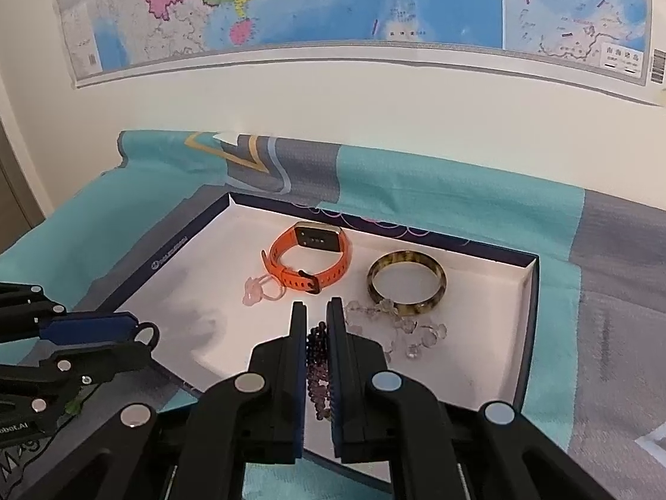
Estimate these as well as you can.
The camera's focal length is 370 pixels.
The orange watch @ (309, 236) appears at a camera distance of 31.7cm.
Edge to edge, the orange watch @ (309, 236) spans 6.8cm.
